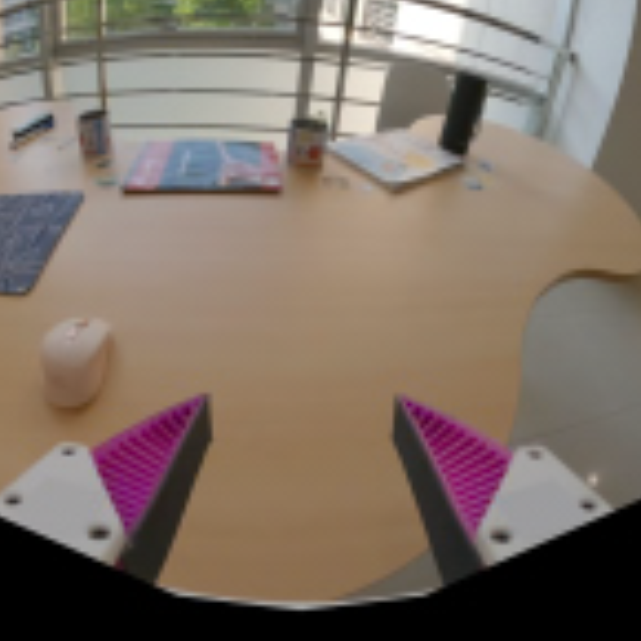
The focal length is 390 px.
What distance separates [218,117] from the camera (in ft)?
6.06

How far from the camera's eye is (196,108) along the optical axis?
179.0 centimetres

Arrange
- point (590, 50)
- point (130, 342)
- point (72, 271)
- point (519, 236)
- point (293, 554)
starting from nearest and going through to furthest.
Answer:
point (293, 554)
point (130, 342)
point (72, 271)
point (519, 236)
point (590, 50)

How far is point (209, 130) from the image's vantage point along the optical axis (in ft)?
6.20

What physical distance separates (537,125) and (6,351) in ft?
8.86

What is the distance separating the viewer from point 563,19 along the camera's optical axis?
1.41 m

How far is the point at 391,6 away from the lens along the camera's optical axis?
1428 mm

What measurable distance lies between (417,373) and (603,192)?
102.7 centimetres

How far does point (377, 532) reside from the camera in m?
0.30

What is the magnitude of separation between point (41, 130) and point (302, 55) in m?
1.43

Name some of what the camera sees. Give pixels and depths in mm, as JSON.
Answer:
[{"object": "dark mouse mat", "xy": [2, 240], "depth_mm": 440}, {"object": "wooden desk", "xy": [316, 298], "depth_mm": 470}, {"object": "laptop", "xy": [400, 156], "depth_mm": 766}]

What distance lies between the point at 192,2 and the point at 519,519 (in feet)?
7.08

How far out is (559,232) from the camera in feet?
2.23

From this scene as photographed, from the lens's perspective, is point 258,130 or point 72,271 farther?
point 258,130

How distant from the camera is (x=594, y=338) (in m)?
0.65

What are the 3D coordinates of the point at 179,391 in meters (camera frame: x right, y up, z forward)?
(-0.137, -0.073, 0.359)

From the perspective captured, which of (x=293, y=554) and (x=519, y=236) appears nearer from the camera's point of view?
(x=293, y=554)

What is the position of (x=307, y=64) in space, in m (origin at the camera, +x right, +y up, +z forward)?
(-0.055, 1.293, 1.658)
